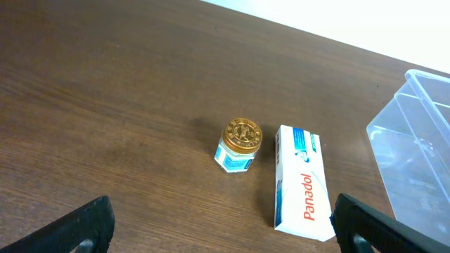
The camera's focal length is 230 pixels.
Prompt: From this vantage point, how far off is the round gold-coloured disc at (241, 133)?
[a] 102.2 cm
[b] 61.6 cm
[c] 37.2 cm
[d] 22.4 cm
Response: d

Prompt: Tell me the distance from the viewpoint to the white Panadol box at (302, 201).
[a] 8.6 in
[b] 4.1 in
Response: a

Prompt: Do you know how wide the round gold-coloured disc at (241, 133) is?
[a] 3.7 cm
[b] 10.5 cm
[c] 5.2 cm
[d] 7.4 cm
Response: a

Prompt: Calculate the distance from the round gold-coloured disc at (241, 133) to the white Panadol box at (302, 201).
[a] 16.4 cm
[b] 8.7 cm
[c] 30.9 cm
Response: b

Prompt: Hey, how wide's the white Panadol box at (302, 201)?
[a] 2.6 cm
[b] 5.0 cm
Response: b

